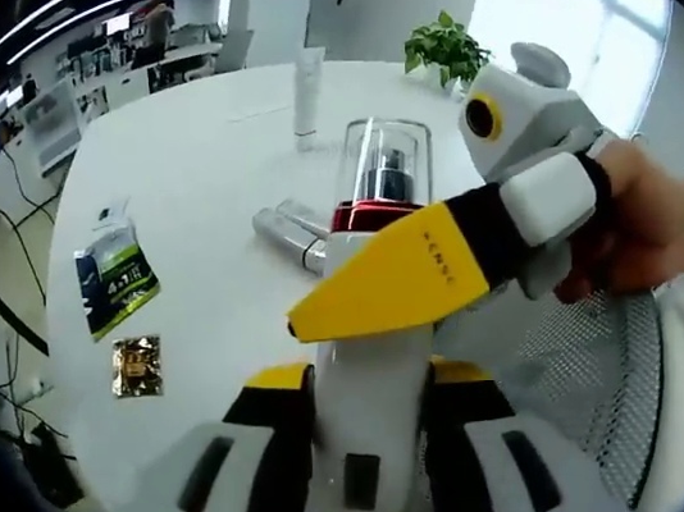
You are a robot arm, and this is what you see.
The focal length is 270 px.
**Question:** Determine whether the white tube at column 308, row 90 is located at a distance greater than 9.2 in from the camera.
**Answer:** yes

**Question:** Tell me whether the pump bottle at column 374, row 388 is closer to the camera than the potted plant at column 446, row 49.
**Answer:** yes

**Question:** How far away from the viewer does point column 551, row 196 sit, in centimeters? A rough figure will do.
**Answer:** about 6 cm

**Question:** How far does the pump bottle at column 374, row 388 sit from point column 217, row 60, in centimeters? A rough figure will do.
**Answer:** about 251 cm

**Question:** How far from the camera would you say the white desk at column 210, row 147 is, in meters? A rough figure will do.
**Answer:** about 0.45 m

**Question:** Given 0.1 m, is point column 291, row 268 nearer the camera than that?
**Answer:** no

